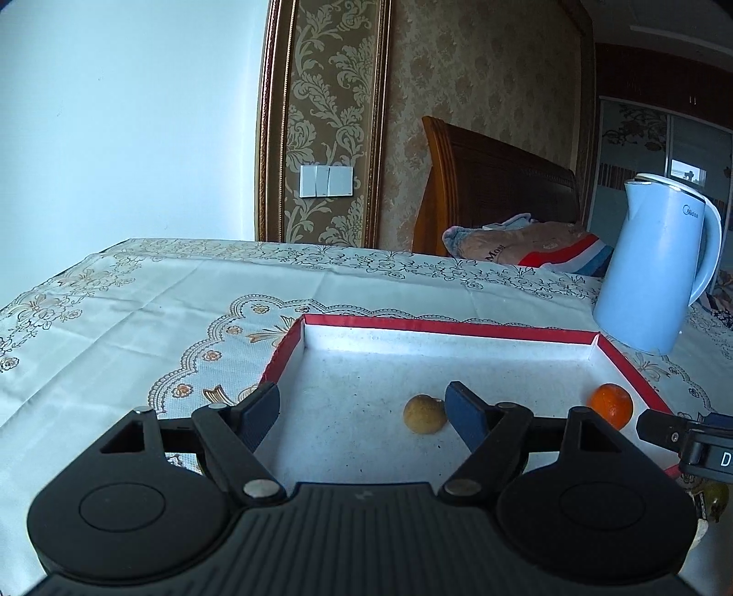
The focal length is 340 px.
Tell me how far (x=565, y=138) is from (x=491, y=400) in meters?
2.598

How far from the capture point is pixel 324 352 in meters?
0.306

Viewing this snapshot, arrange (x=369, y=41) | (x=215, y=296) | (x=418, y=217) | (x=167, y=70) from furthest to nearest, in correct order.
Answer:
(x=418, y=217)
(x=369, y=41)
(x=167, y=70)
(x=215, y=296)

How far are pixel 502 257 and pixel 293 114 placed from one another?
751mm

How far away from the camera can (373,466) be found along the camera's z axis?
197mm

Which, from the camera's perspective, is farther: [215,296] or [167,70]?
[167,70]

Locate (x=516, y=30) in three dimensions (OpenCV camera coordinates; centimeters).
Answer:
(83.7, -149.4, 127.7)

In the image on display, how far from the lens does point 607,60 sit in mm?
2149

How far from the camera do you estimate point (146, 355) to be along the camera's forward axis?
0.275 metres

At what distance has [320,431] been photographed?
0.724 feet

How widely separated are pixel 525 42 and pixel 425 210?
134.4 centimetres

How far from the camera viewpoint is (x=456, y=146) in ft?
3.824

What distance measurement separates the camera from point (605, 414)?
210 mm

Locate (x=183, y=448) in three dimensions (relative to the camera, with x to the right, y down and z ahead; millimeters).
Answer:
(-54, 43, 87)

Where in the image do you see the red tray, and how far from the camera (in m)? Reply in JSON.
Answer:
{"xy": [626, 362], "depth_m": 0.258}

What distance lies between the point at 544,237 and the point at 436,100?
73.7 centimetres

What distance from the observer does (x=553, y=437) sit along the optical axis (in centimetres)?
8.6

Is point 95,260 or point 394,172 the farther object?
point 394,172
